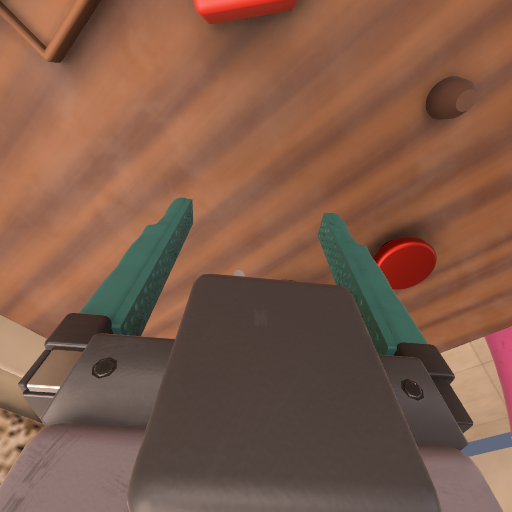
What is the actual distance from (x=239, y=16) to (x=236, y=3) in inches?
0.84

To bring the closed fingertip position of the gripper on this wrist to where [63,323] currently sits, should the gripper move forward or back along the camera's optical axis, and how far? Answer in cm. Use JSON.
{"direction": "back", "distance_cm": 9.5}

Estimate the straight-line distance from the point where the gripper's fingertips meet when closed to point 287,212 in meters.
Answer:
0.073

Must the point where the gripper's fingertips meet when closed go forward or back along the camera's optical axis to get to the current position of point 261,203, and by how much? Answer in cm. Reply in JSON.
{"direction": "forward", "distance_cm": 6.2}

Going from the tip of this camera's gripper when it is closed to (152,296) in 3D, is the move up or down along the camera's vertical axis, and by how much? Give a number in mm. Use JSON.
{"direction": "down", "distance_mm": 40}

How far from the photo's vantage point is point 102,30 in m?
0.165

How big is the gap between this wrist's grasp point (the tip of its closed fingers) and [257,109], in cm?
8.4

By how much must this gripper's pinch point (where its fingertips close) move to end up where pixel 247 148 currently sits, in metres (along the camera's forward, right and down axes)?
(0.037, -0.008, -0.059)

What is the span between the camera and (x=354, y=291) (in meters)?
0.109

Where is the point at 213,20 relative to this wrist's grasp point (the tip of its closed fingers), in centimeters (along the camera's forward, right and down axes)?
(-1.6, -2.5, -11.1)

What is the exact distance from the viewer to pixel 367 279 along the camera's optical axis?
10.8cm

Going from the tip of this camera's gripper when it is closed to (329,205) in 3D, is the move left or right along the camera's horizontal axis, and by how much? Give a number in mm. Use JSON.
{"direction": "right", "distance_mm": 63}

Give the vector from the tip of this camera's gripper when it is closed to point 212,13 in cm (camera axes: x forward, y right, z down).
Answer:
(-3.1, -2.4, -10.2)

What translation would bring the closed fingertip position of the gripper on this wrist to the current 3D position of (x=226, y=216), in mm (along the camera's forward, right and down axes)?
(69, -27, -11)

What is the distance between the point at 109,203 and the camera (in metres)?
0.230

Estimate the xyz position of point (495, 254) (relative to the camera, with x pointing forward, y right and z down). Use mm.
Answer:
(257, 235, -1)

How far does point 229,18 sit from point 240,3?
0.076 ft

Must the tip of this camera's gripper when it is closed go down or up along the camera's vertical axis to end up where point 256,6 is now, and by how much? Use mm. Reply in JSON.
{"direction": "up", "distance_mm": 104}

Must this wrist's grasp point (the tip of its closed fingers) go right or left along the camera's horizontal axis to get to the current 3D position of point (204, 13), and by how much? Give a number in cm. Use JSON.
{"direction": "left", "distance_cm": 2.7}

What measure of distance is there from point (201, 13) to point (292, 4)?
5.0 centimetres
